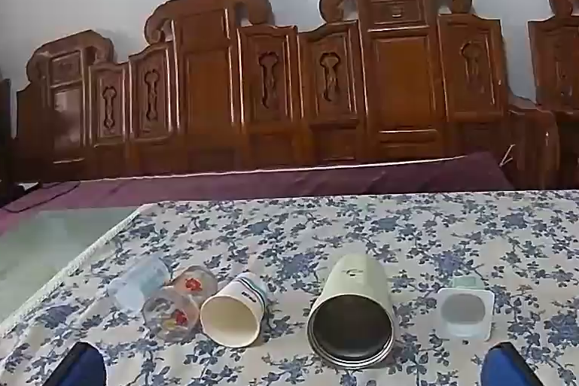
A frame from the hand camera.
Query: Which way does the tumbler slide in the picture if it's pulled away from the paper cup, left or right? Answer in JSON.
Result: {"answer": "right"}
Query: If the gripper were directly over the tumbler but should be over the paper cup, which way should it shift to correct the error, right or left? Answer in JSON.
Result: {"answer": "left"}
